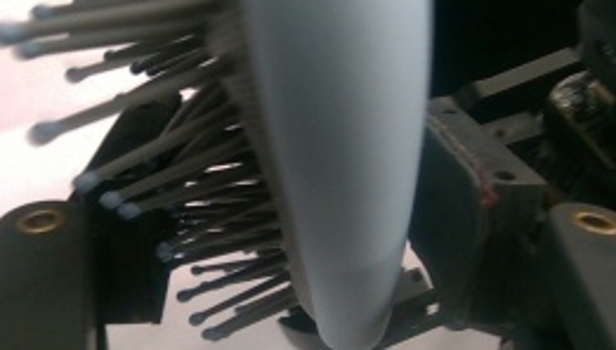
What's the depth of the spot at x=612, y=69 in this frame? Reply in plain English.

Looking through the camera, the spot at x=612, y=69 is about 5.7 inches away.

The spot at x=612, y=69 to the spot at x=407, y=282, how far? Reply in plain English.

Measured in 3D, the distance from the spot at x=612, y=69 to the spot at x=407, y=282 is 3.1 inches.

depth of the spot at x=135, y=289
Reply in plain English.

From the viewpoint of this photo, the spot at x=135, y=289 is 3.4 inches away.

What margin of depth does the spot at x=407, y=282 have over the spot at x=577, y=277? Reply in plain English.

The difference in camera distance, the spot at x=407, y=282 minus the spot at x=577, y=277, is 2.7 inches.

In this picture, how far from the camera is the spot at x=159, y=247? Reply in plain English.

In camera coordinates, the spot at x=159, y=247 has a depth of 3.3 inches.

